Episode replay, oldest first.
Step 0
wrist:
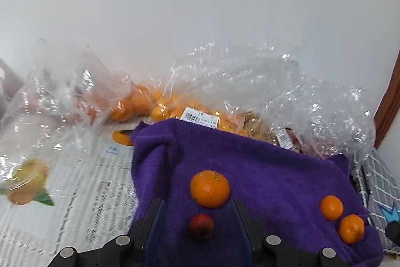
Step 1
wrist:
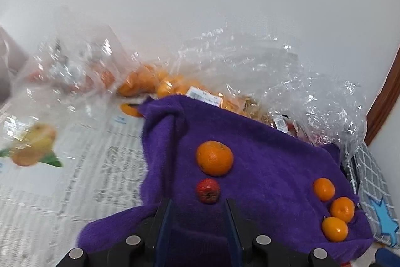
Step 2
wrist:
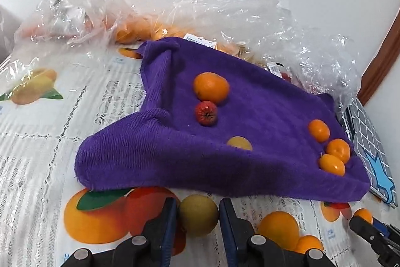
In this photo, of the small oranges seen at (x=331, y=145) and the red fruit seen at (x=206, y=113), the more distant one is the small oranges.
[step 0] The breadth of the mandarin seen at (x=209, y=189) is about 4.2 centimeters.
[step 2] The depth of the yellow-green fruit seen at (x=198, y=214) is 11.0 centimeters.
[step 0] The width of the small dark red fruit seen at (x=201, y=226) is 2.2 centimeters.
